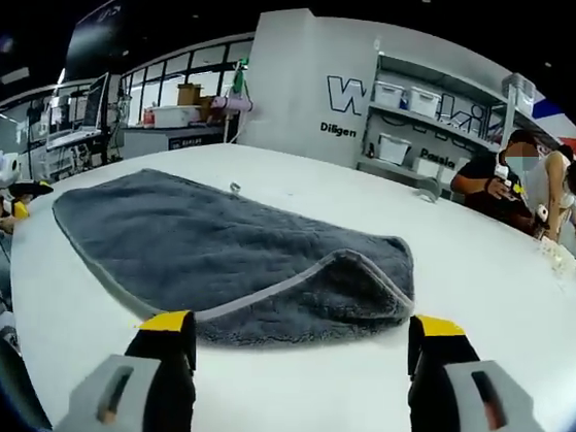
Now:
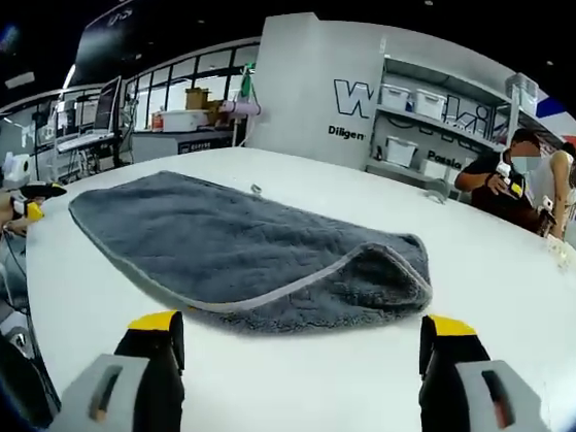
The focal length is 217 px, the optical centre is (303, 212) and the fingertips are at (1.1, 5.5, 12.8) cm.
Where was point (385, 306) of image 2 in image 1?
[360, 320]
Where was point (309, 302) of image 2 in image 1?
[273, 314]
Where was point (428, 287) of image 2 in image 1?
[407, 300]
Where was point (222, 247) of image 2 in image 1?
[191, 250]
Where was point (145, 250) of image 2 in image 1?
[117, 252]
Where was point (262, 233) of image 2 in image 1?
[232, 235]
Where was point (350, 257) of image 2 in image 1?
[323, 264]
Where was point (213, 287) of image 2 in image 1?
[177, 293]
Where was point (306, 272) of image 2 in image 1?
[276, 279]
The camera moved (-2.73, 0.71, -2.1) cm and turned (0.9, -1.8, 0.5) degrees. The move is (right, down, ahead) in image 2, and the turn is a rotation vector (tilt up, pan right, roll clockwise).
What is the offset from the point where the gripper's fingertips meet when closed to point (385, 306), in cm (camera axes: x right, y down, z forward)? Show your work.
Match in image 1: (360, 320)
Lens distortion: noticeable, but triangulation still works here
With the camera's turn undone = (360, 320) rotated by (-0.9, 1.8, -0.5) degrees = (369, 325)
Parallax in y = 325 - 306 = 19 px
Pixels from centre = 325 - 212 = 113 px
Depth = (focal length × move down - pixels from centre × move ahead) / parallax = (217 × 0.71 - 113 × (-2.1)) / 19 = (154.07 - (-237.3)) / 19 = 391.37 / 19 = 20.6 cm
Right of the camera ≈ 8.9 cm
Down from the camera ≈ 10.1 cm
Offset = (right, down, depth) - fingertips = (8.9, 10.1, 20.6) - (1.1, 5.5, 12.8) = (7.8, 4.6, 7.8) cm
If I closed now, would that point be between the fingertips? no
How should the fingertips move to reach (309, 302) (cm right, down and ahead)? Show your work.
Match in image 1: (273, 314)
Lens distortion: too large to triangulate
Estimated depth ≈ 20.5 cm
Right of the camera ≈ 0.6 cm
Down from the camera ≈ 9.0 cm
Offset = (right, down, depth) - fingertips = (0.6, 9.0, 20.5) - (1.1, 5.5, 12.8) = (-0.5, 3.5, 7.7) cm
If I closed now, would that point be between the fingertips? no
